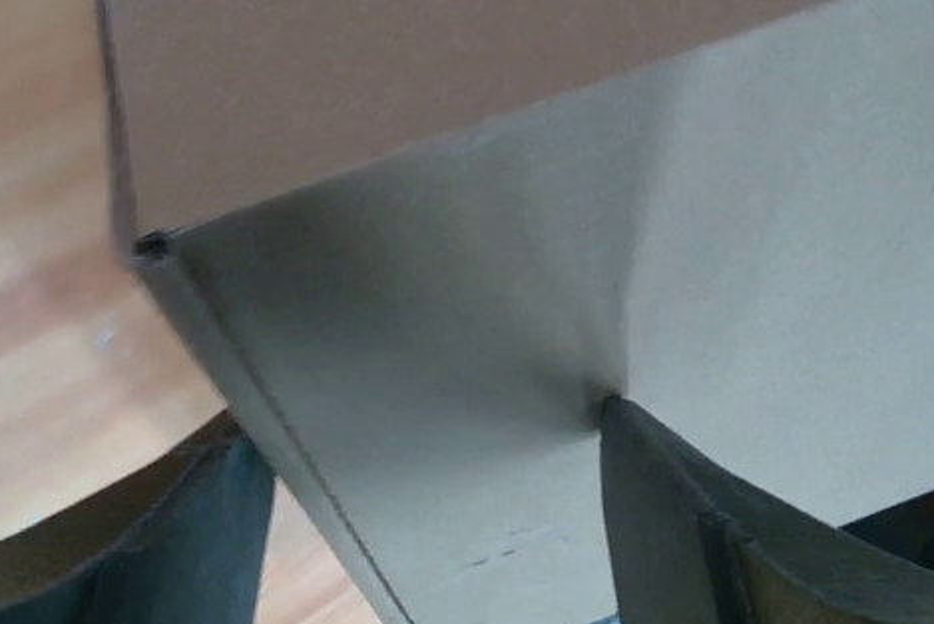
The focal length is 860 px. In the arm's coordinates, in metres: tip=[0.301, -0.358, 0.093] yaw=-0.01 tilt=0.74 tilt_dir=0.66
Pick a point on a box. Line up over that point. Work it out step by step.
Box: at (739, 122)
Where the gripper would land: (439, 412)
Offset right in the picture ~ 0.019 m
Offset up in the picture ~ 0.055 m
Picture right, in the arm's axes = (cos(yaw), sin(yaw)) = (cos(-0.01), sin(-0.01)) = (1.000, -0.010)
Picture up, in the arm's axes = (-sin(yaw), cos(yaw)) = (0.010, 1.000)
Move = offset right * picture right + offset up * picture up = 0.019 * (1.000, -0.010) + 0.055 * (0.010, 1.000) = (0.020, 0.055) m
Goal = tip + move = (0.301, -0.358) + (0.020, 0.055) = (0.321, -0.303) m
Length of the move = sqrt(0.020**2 + 0.055**2) = 0.059 m
Lined up to begin with (within 0.02 m)? 0.059 >= 0.02, so no
